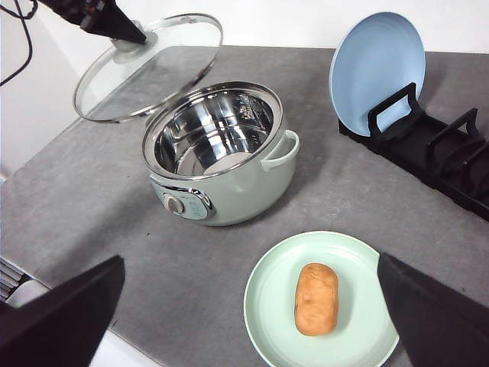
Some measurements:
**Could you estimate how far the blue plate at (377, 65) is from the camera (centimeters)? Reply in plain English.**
In camera coordinates, the blue plate at (377, 65) has a depth of 60.1 centimeters.

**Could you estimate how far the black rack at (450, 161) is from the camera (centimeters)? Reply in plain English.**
In camera coordinates, the black rack at (450, 161) has a depth of 53.4 centimeters.

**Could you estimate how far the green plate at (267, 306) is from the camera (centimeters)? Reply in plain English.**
In camera coordinates, the green plate at (267, 306) has a depth of 46.8 centimeters.

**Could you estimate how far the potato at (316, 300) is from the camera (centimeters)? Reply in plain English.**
In camera coordinates, the potato at (316, 300) has a depth of 41.0 centimeters.

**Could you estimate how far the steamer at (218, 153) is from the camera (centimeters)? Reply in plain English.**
In camera coordinates, the steamer at (218, 153) has a depth of 67.4 centimeters.

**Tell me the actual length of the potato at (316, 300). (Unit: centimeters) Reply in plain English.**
Physically, the potato at (316, 300) is about 8.8 centimeters in length.

